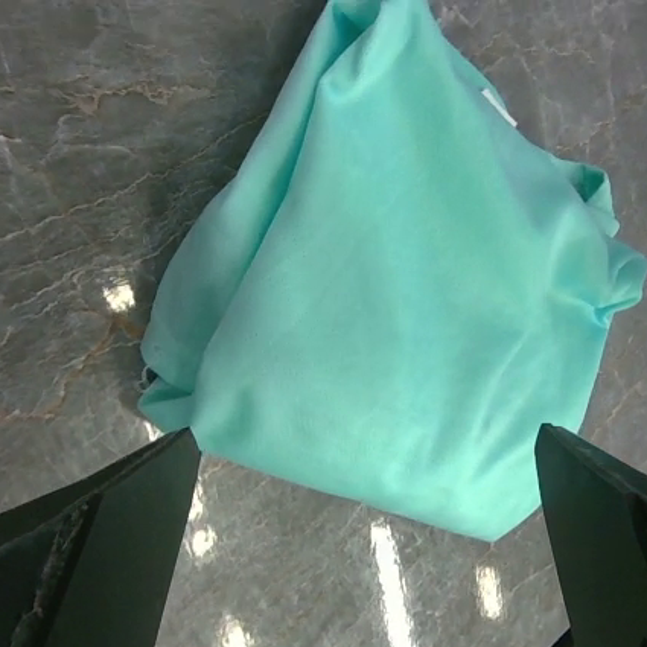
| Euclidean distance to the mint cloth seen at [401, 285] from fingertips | 8.8 centimeters |
